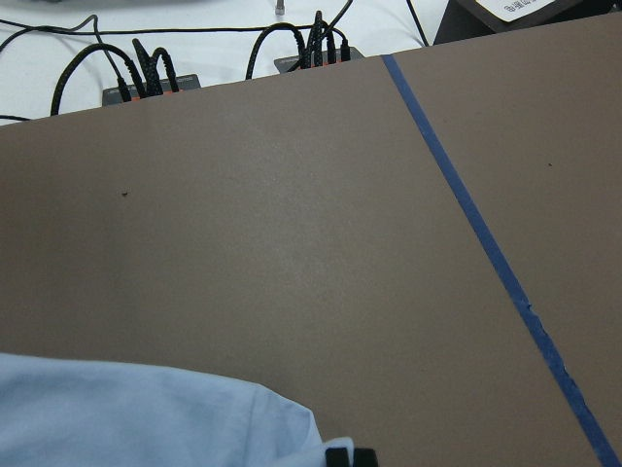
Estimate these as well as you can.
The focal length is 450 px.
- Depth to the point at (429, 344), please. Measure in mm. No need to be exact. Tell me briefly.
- 257 mm, roughly.
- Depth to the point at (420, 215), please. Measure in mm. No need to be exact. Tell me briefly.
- 298 mm, roughly.
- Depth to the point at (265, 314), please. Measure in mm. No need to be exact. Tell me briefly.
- 259 mm, roughly.
